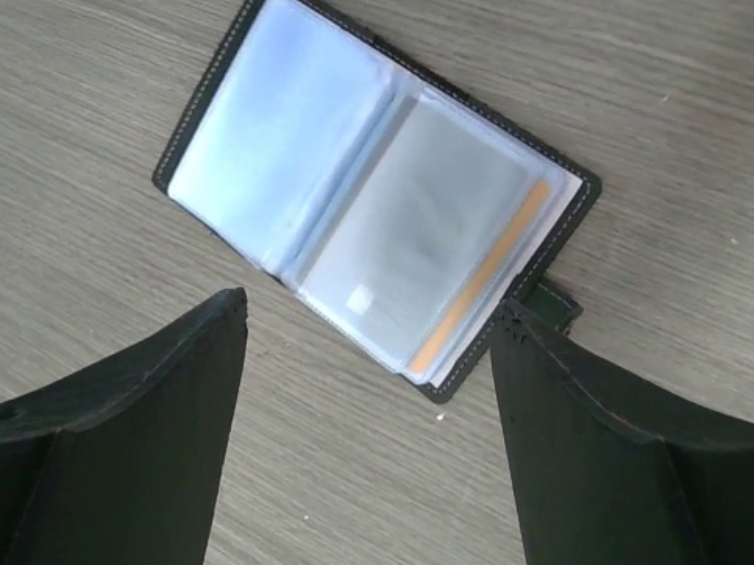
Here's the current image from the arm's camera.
Wider than 0.04 meters? I mean the card holder at pixel [352, 174].
A) Yes B) No
A
The card holder at pixel [352, 174], length end to end?
A) 0.158 meters B) 0.099 meters
A
Tell me the distance from the camera to the card holder at pixel [352, 174].
A) 0.233 meters B) 1.265 meters C) 0.720 meters D) 0.409 meters
A
I want to know how far the orange strip at pixel [528, 209] is from the camera.
A) 0.069 meters B) 0.215 meters C) 0.380 meters D) 0.121 meters
B
